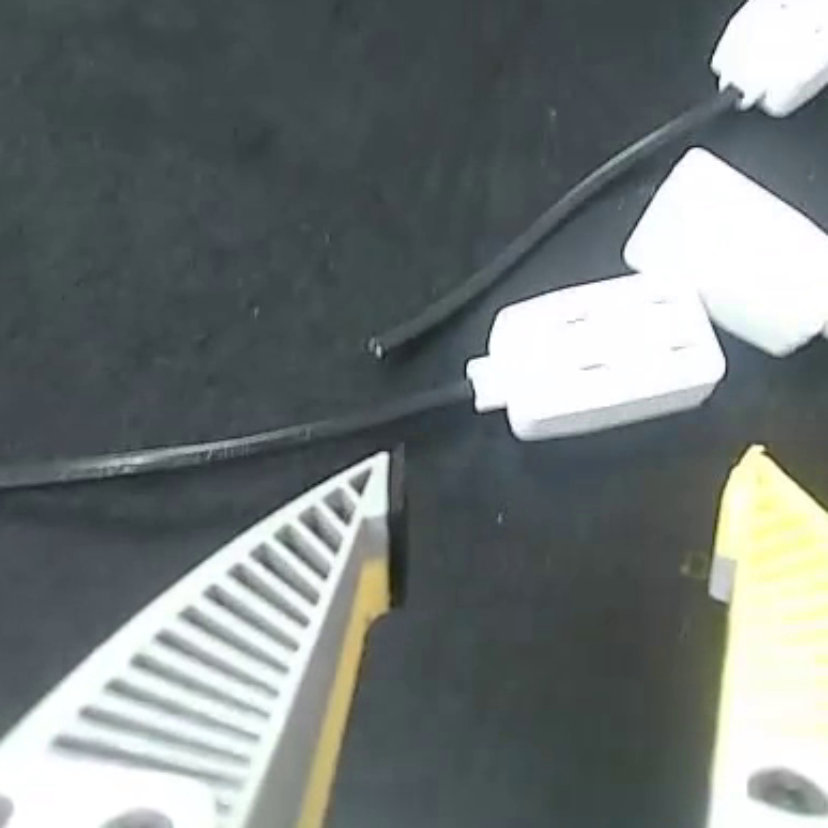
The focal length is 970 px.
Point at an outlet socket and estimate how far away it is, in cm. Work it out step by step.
Location: (602, 362)
Edge pixels: (471, 385), (713, 328)
Span in pixels = √((713 − 471)² + (385 − 328)²) = 249 px
True span ≈ 5.6 cm
Distance from the camera = focal length × true span ÷ span in pixels = 970 × 5.6 ÷ 249 = 21.8 cm
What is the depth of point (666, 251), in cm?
23.1
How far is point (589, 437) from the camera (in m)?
0.230
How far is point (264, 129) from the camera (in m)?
0.263
